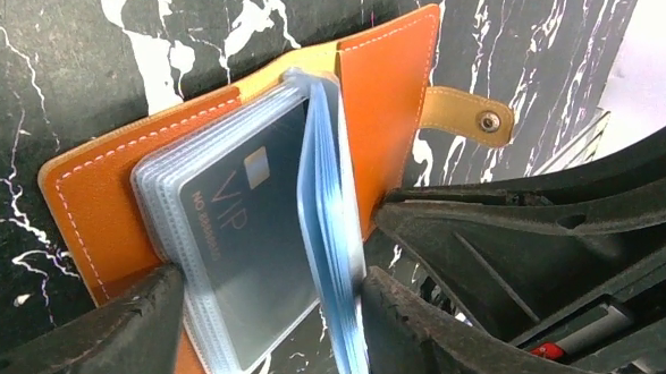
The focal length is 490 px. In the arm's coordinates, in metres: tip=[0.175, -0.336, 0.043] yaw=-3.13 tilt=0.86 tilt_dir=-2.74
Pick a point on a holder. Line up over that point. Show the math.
Holder: pixel (90, 202)
Spot straight below the gripper: (247, 258)
Gap right in the picture ≈ -0.040 m
Gap up in the picture ≈ 0.033 m
Picture right, in the arm's axes = (cos(yaw), sin(yaw)) = (cos(-3.13), sin(-3.13)) = (-1.000, -0.012)
Picture up, in the arm's axes = (-sin(yaw), cos(yaw)) = (0.012, -1.000)
Move = gap right × picture right + gap up × picture up = -0.040 × (-1.000, -0.012) + 0.033 × (0.012, -1.000) = (0.040, -0.033) m
Goal = tip + move = (0.175, -0.336) + (0.040, -0.033) = (0.215, -0.369) m
Distance to move = √(0.040² + (-0.033)²) = 0.052 m
Lined up already (within 0.02 m)? 0.052 ≥ 0.02, so no
